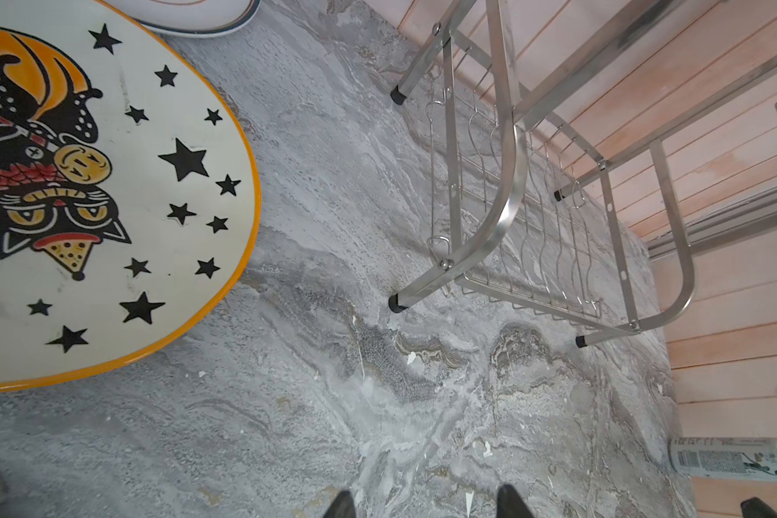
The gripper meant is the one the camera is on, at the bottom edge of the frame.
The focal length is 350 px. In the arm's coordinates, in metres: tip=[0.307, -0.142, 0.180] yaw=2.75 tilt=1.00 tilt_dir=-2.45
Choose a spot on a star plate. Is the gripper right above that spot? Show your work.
Star plate: at (103, 206)
Going straight down, the gripper lands at: (265, 480)
Offset right in the picture: about -0.113 m
Offset up in the picture: about 0.140 m
Picture right, in the arm's axes = (cos(yaw), sin(yaw)) = (cos(2.75), sin(2.75)) = (-0.924, 0.382)
Picture up, in the arm's axes = (-sin(yaw), cos(yaw)) = (-0.382, -0.924)
Move = offset right * picture right + offset up * picture up = -0.113 * (-0.924, 0.382) + 0.140 * (-0.382, -0.924) = (0.051, -0.173) m
New position = tip + move = (0.307, -0.142) + (0.051, -0.173) = (0.358, -0.315) m
Length of the move = sqrt(0.051^2 + (-0.173)^2) = 0.180 m
Lined up (within 0.02 m)? 0.180 >= 0.02, so no
